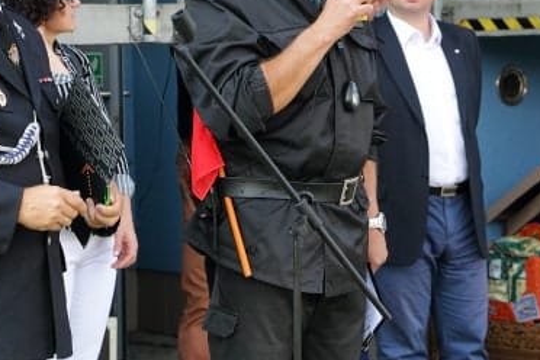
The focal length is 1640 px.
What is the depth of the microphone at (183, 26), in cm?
439.8
